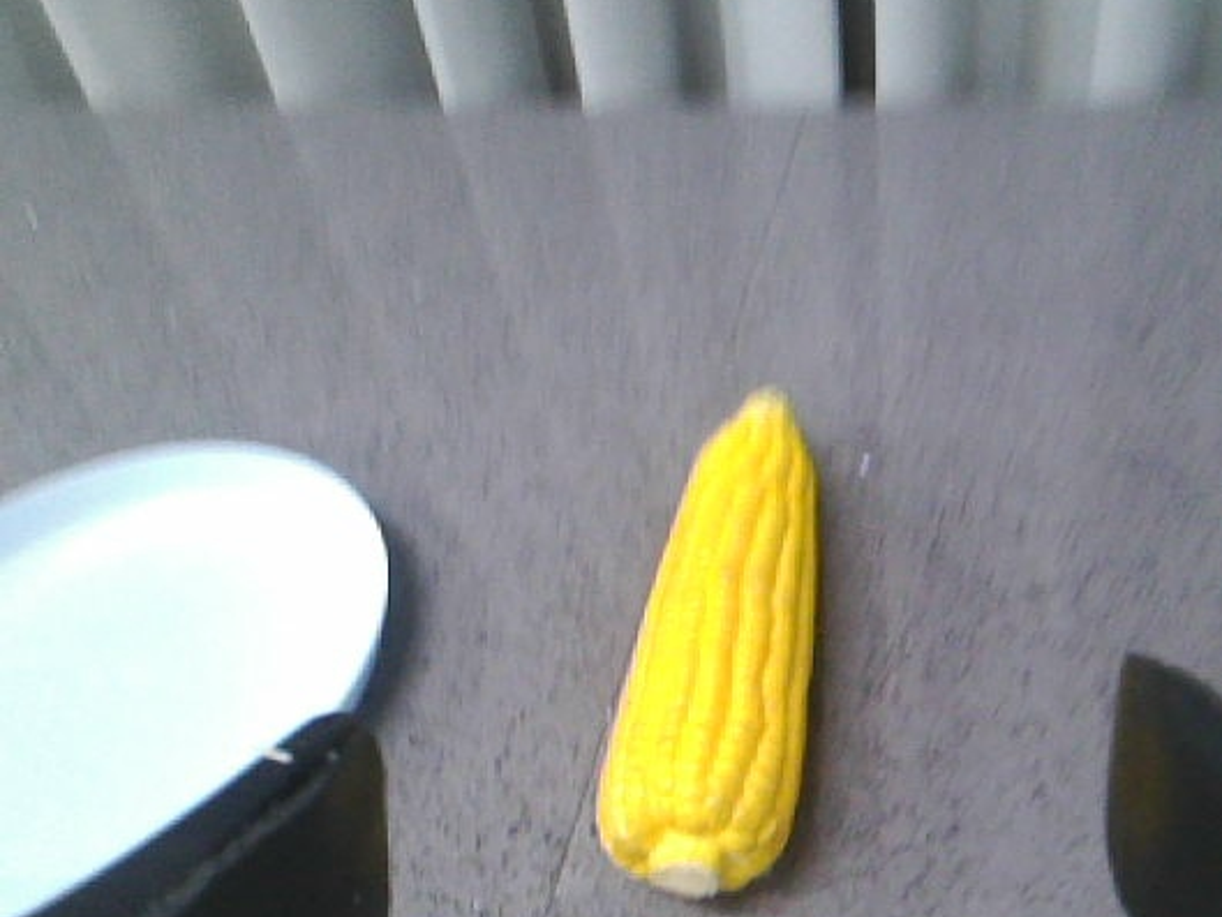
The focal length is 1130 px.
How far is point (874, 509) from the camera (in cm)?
39.4
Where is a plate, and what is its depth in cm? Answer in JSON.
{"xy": [192, 587], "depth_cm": 39.7}
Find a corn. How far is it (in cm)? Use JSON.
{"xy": [701, 777], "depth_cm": 27.2}
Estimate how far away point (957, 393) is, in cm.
43.5
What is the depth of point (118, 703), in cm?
36.3
